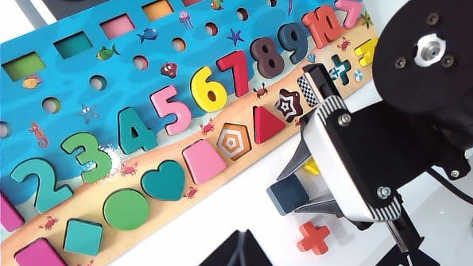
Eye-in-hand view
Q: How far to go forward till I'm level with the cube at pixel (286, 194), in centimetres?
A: 19.9
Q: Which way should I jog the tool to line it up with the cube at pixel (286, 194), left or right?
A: right
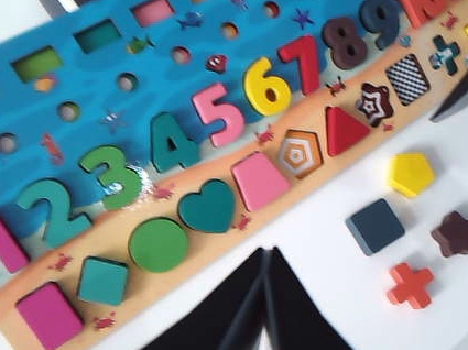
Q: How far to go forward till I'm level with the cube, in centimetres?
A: 19.6
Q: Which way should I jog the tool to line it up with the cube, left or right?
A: right
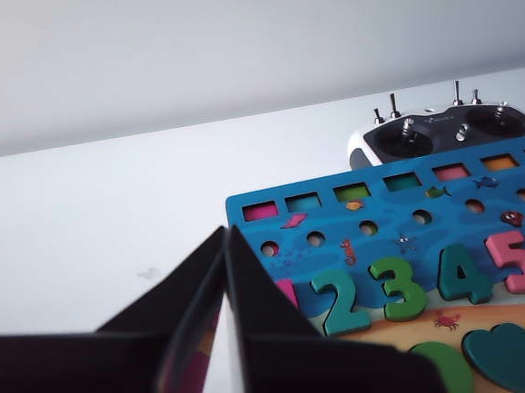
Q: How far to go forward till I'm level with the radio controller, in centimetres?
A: 24.3
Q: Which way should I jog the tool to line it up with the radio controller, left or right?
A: right
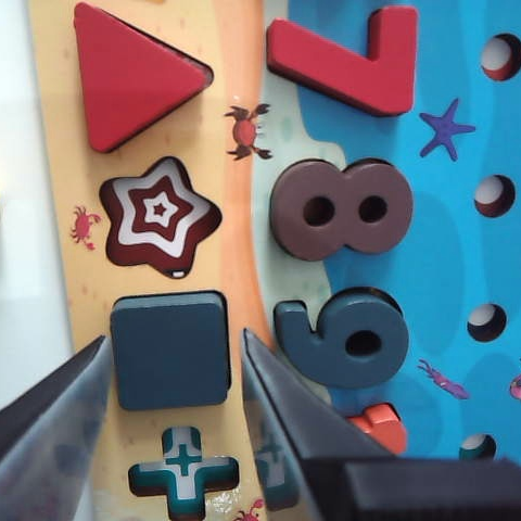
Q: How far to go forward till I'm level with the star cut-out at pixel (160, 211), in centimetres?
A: 2.3
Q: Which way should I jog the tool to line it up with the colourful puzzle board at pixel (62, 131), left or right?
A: left
